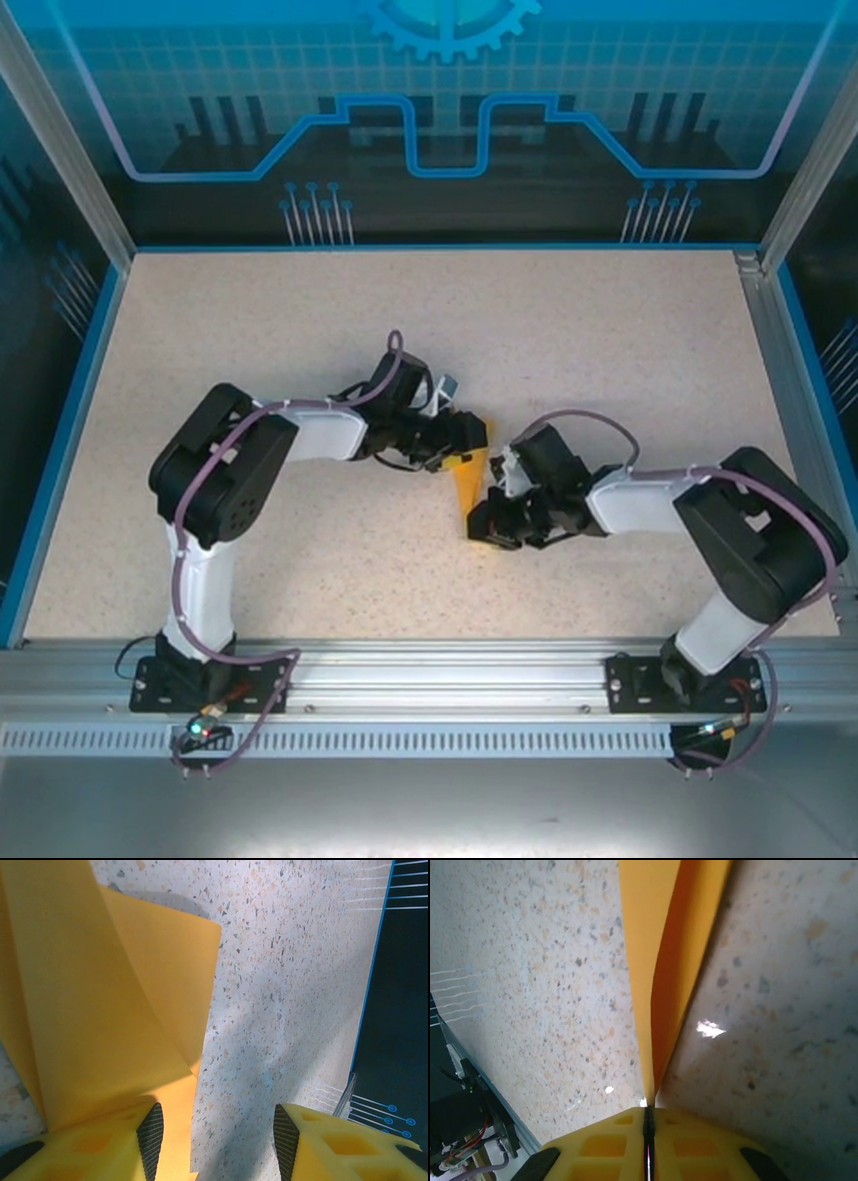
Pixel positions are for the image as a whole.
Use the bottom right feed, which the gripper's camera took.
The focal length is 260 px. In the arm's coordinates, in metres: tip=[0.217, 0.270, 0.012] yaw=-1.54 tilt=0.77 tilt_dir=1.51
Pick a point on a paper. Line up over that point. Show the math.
Paper: pixel (660, 960)
Going straight down, the gripper lands at: (660, 1112)
Offset right in the picture ~ 0.004 m
Offset up in the picture ~ 0.056 m
Picture right, in the arm's axes = (cos(yaw), sin(yaw)) = (cos(-1.54), sin(-1.54)) = (0.031, -1.000)
Picture up, in the arm's axes = (-sin(yaw), cos(yaw)) = (1.000, 0.031)
Move = offset right * picture right + offset up * picture up = 0.004 * (0.031, -1.000) + 0.056 * (1.000, 0.031) = (0.056, -0.002) m
Target = tip + move = (0.217, 0.270) + (0.056, -0.002) = (0.273, 0.268) m
Length of the move = sqrt(0.056**2 + (-0.002)**2) = 0.056 m
Already lined up (within 0.02 m)? 0.056 >= 0.02, so no
